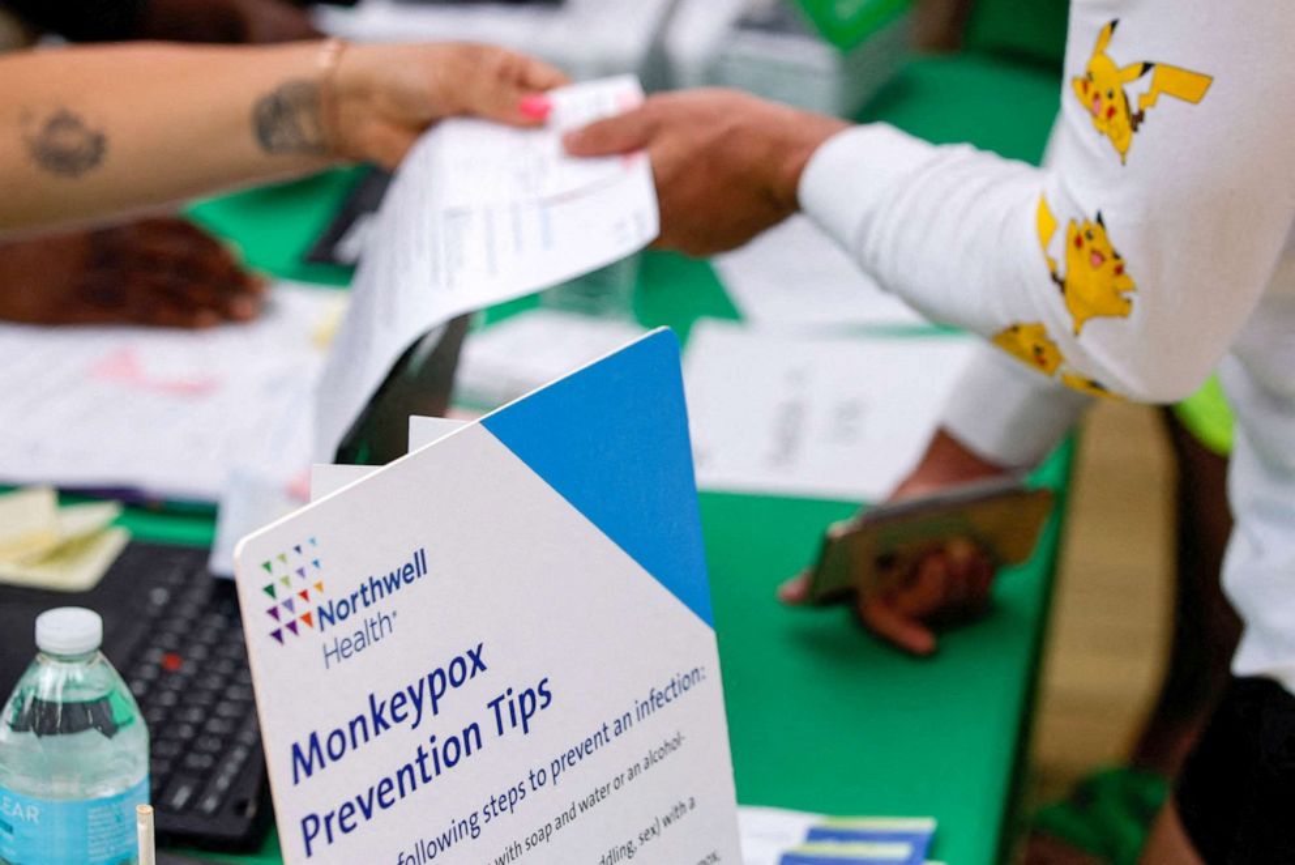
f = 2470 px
Measure the black keyboard at (197, 706) to the printed document at (483, 235), straight line. Roughly is fine. Tell me briefly. -> It's about 1 ft.
Let me check the distance from point (62, 694) to the sleeve cuff at (1011, 410). Roughly is fine. Tell me briefly. -> 2 ft or so.
Can you tell how far the gold bracelet is from the camera? Roughly is fine. Tell me briefly. -> The gold bracelet sits about 5 ft away.
Guess how far the black keyboard at (197, 706) is from the lens. Roughly is fine. Tell me briefly. -> Somewhere near 4 ft.
between the printed document at (483, 235) and point (180, 335) which is further from camera
Tell me briefly. -> Point (180, 335) is the farther one.
